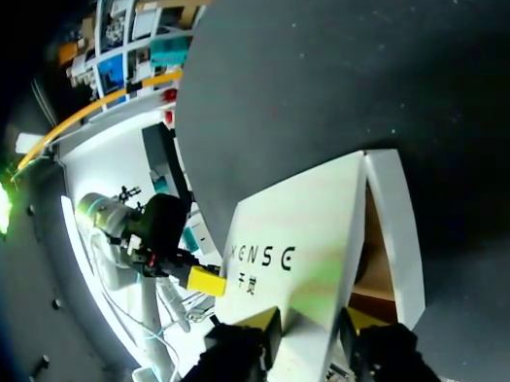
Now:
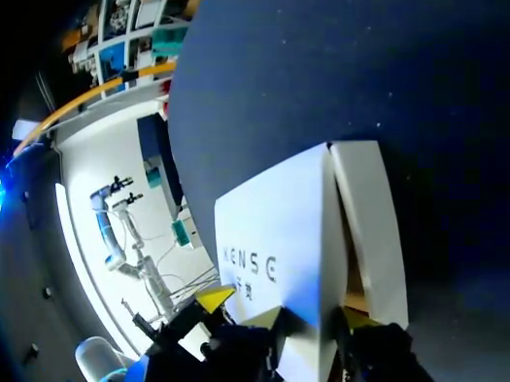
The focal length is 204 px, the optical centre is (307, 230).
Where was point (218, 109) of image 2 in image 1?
[234, 116]
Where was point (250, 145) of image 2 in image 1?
[271, 150]
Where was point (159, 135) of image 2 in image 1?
[165, 144]
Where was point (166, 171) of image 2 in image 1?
[174, 179]
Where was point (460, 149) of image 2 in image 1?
[463, 150]
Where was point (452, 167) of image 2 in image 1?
[457, 166]
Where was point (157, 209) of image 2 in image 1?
hidden
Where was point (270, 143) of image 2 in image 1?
[292, 148]
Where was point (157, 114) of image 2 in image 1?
[162, 123]
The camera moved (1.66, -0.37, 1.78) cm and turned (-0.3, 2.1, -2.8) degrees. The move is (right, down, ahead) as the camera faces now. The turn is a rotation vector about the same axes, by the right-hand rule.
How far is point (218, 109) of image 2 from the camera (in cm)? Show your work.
Same point in image 1: (234, 116)
Lens distortion: too large to triangulate
Depth by eye ≈ 22.6 cm
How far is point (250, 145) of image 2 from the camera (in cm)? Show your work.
Same point in image 1: (271, 150)
Lens distortion: too large to triangulate
Depth by eye ≈ 20.2 cm
